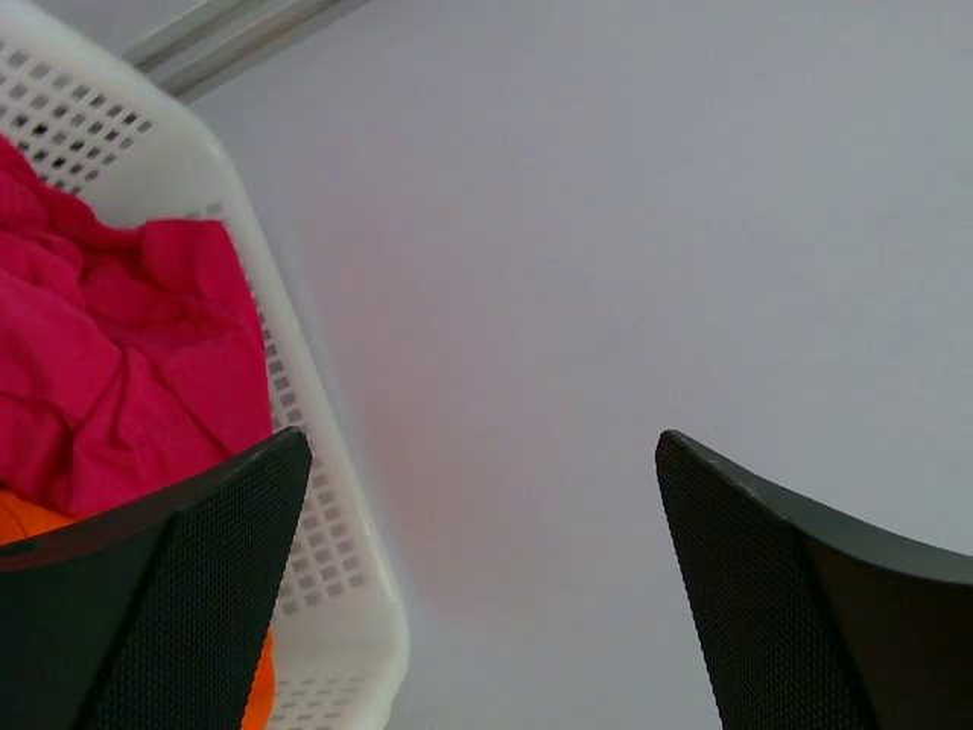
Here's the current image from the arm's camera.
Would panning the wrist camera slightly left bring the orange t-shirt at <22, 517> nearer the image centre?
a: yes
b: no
a
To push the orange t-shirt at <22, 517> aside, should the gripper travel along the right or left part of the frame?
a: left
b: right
a
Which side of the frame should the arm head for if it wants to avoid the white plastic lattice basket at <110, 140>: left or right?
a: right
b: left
a
